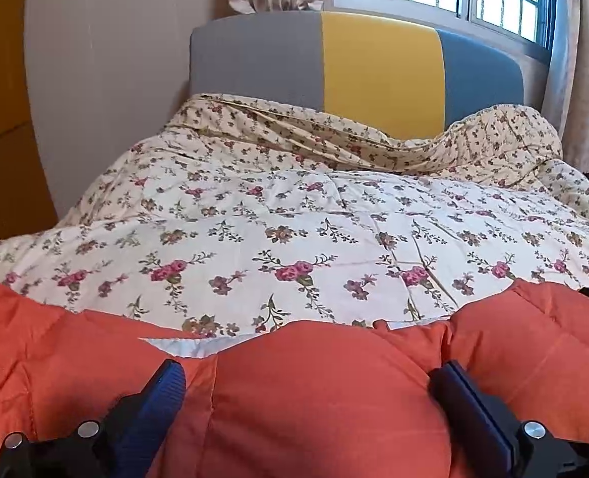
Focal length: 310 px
the surface at <289, 290> camera range = 221 mm
depth of the surface at <377, 186> = 492 mm
spatial distance the surface at <311, 298> to the surface at <289, 290> = 17 mm
further back: the surface at <87, 430> or the surface at <576, 259> = the surface at <576, 259>
